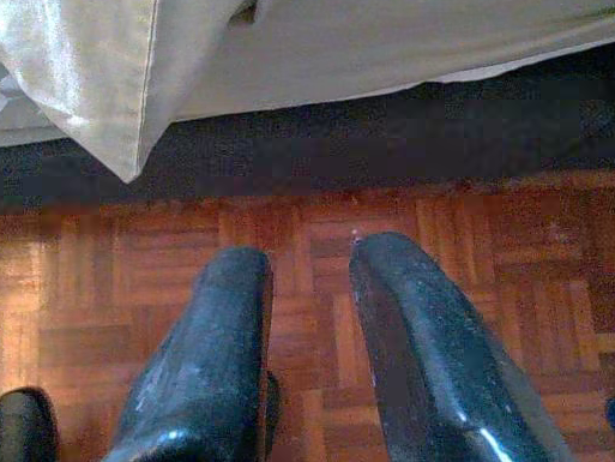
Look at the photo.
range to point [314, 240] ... 73.3 cm.
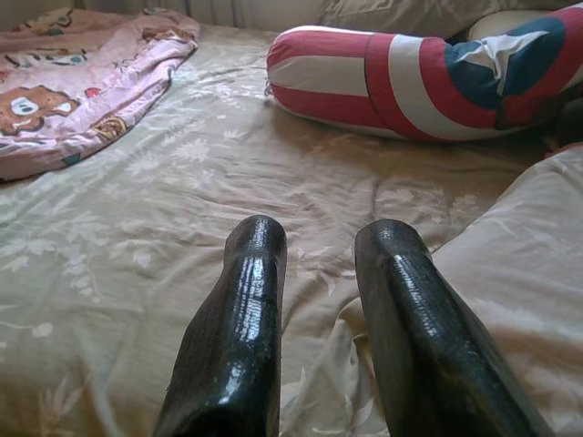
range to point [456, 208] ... 65.9 cm.
